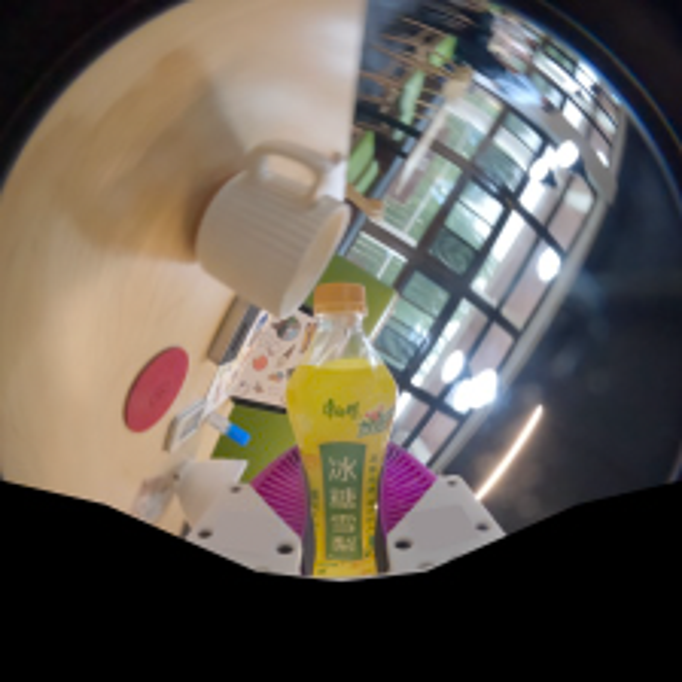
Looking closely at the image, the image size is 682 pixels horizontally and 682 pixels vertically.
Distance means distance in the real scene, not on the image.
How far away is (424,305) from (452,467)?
6.327ft

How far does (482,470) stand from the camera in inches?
91.46

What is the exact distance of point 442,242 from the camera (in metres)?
2.473

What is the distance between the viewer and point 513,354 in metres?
2.546

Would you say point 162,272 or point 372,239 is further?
point 372,239

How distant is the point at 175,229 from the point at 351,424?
0.469 ft

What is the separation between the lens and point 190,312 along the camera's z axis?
7.82 inches

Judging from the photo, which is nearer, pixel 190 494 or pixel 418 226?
pixel 190 494

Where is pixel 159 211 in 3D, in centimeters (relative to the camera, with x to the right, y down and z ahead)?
(-9.5, -6.7, 10.1)

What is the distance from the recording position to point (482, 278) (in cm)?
250.7

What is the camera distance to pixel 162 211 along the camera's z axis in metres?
0.103

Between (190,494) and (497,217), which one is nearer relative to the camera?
(190,494)

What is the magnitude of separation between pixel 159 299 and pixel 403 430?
9.993 feet

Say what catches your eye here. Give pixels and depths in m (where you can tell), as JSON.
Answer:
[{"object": "bottle", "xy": [345, 427], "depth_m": 0.096}, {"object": "table", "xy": [123, 214]}]

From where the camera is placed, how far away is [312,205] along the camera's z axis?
13.0 cm

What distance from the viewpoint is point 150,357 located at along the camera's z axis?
16.7cm

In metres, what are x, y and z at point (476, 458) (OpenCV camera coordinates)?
(1.492, 1.324, 2.478)

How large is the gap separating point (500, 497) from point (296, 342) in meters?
2.801
